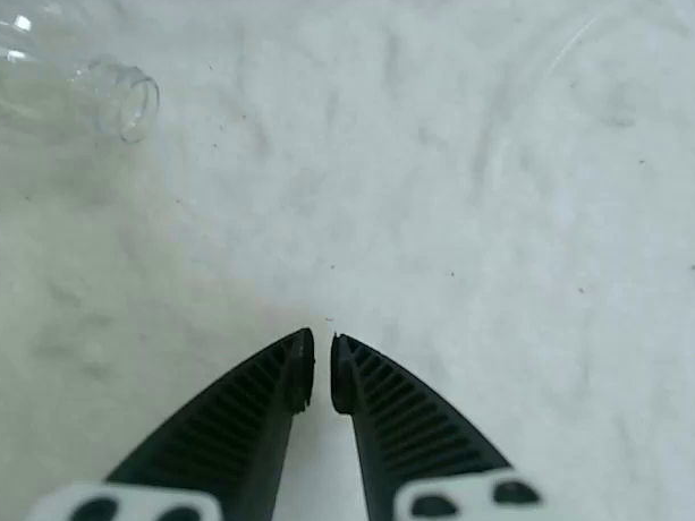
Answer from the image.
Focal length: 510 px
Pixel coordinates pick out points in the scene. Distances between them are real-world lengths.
[INFO] distance from point (635, 455) to point (689, 247): 58 millimeters
[INFO] distance from point (262, 427) to point (252, 178): 73 millimeters
[INFO] distance from point (118, 330) to point (14, 282): 32 millimeters
[INFO] point (689, 247) observed depth: 138 millimeters
[INFO] point (486, 261) camera depth: 139 millimeters
[INFO] point (118, 330) distance to camera: 140 millimeters
[INFO] depth at point (635, 455): 133 millimeters
[INFO] viewer distance to point (262, 427): 97 millimeters
